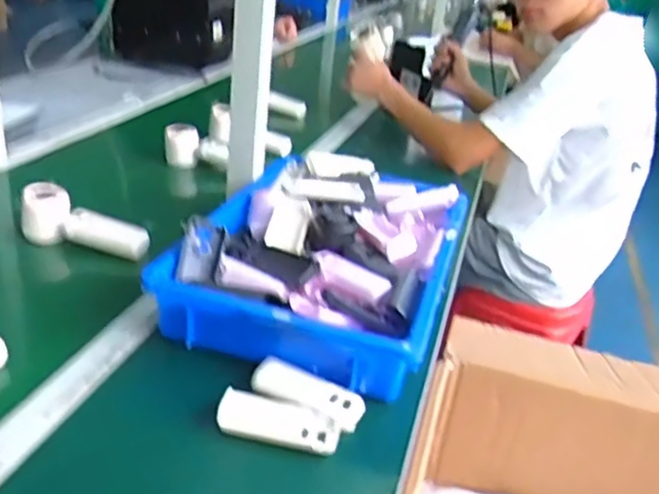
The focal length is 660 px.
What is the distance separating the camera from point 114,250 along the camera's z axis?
847mm

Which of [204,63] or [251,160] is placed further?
[204,63]

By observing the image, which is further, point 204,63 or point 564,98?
point 204,63

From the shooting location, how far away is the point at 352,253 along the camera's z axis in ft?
2.583

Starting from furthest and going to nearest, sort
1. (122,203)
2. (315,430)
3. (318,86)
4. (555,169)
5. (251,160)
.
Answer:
(318,86) > (122,203) > (555,169) > (251,160) > (315,430)

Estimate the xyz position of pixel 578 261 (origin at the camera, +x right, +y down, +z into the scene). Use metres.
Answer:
(0.503, 0.030, 1.342)

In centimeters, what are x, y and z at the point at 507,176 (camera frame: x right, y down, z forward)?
(35.9, -14.3, 134.3)

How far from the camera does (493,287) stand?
1446 mm

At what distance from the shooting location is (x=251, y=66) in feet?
2.812

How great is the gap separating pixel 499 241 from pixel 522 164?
0.204 metres

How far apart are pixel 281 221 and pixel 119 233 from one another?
20.9 cm

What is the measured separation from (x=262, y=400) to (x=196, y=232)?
209 mm

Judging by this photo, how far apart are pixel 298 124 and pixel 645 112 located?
704mm

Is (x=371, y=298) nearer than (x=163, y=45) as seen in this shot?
Yes

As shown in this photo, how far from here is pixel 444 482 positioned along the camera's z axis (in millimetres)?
802

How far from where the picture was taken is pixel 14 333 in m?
1.115

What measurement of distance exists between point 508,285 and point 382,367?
84.6cm

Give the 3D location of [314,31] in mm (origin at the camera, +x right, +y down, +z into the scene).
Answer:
(-64, -905, 2783)

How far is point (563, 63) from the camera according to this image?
1186 millimetres

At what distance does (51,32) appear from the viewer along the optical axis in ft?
6.037

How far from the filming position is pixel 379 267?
783 millimetres

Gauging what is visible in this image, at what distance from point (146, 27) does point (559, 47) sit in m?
1.086

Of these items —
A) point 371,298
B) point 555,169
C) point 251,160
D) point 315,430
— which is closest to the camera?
point 315,430
